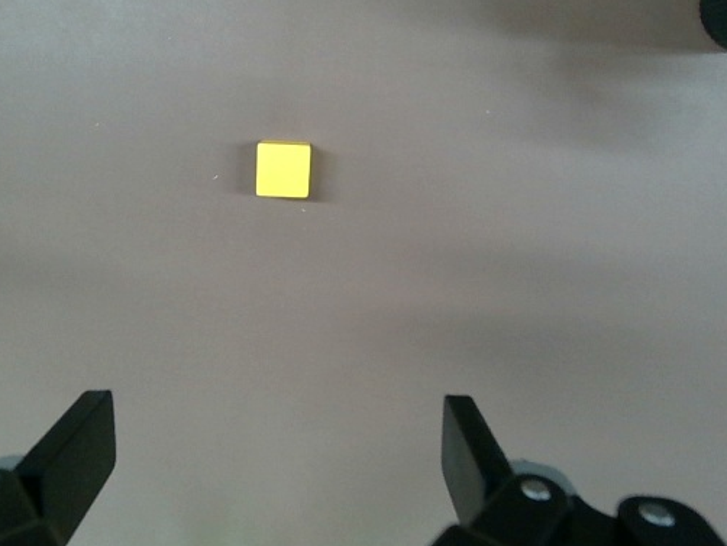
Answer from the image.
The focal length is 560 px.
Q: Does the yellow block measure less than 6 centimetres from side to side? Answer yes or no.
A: yes
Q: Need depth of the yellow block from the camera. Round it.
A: ~52 centimetres
